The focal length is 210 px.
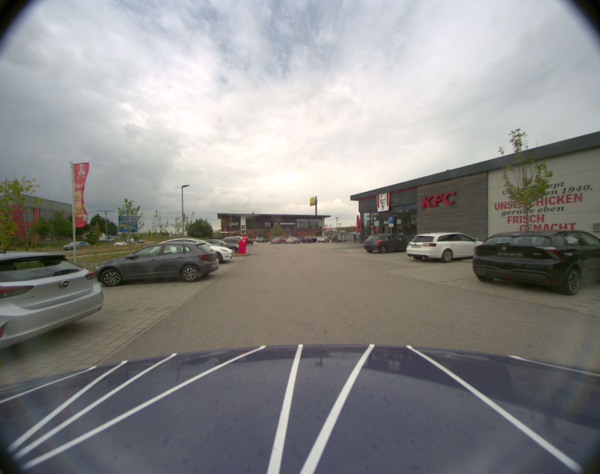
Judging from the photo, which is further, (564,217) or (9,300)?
(564,217)

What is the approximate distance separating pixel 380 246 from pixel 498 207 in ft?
25.2

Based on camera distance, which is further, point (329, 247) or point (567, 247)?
point (329, 247)

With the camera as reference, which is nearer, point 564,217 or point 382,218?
point 564,217

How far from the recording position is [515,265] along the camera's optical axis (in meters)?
5.13

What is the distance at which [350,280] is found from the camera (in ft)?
25.1

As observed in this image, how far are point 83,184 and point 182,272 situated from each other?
1166 centimetres

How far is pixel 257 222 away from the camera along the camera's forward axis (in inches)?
2900

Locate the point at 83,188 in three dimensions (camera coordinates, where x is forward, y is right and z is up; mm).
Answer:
(12806, -13246, 3116)

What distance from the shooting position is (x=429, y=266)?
33.2ft

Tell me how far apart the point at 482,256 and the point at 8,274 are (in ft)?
31.3

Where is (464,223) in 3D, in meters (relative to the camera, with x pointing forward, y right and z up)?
(15.57, 12.07, 1.15)

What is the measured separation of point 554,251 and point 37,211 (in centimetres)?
8480

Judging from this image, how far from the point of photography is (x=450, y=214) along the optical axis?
16543 mm

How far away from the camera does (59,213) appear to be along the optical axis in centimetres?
5781

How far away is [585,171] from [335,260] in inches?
516

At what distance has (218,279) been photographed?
340 inches

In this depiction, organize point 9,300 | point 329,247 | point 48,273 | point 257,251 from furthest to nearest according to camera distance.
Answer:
point 329,247 > point 257,251 > point 48,273 > point 9,300

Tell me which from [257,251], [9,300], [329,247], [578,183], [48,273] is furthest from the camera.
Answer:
[329,247]

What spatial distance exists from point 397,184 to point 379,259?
446 inches

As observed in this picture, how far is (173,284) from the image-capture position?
26.2 ft

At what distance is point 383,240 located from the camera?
1561cm

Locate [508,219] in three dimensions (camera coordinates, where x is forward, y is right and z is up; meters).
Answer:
(13.23, 13.02, 1.26)
